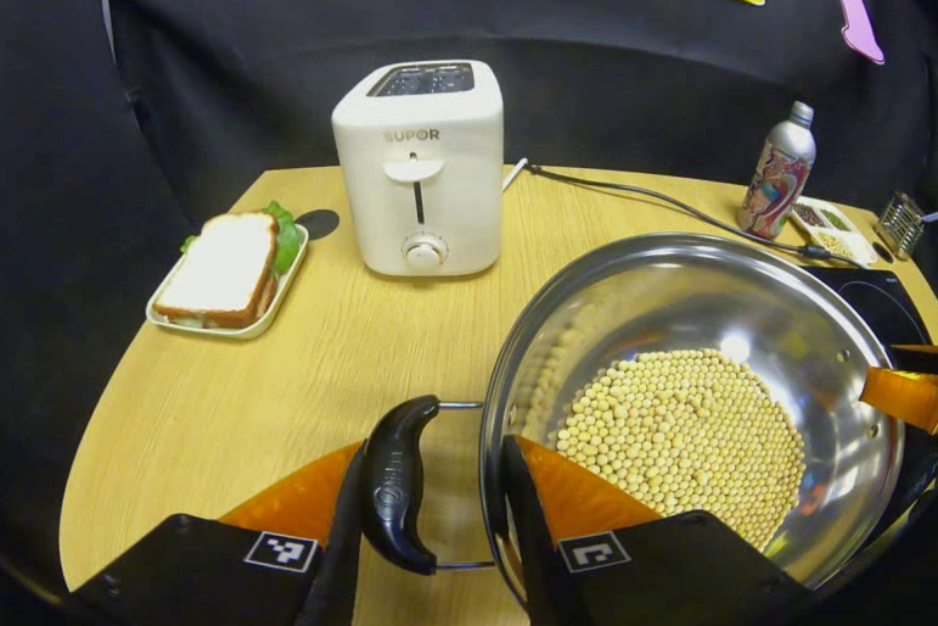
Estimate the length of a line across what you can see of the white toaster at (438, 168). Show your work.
Actual size ≈ 10.5 cm
Edge pixels: (343, 173), (500, 165)
Size in pixels = √((500 − 343)² + (173 − 165)²) = 157 px
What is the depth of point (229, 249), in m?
0.295
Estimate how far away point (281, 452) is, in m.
0.206
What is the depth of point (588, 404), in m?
0.206
